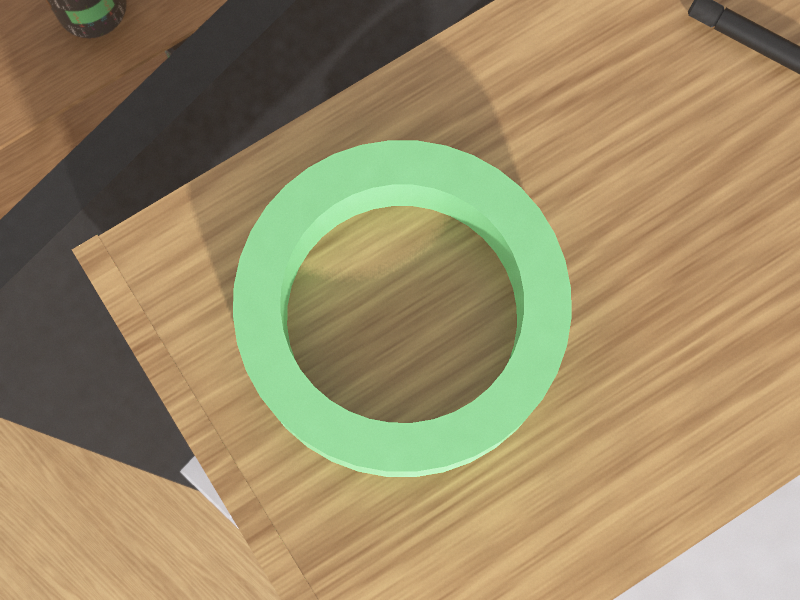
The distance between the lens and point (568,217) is 41.7 cm.
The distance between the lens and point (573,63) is 42.9 cm.
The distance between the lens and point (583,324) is 41.0 cm.
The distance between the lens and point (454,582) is 39.2 cm.
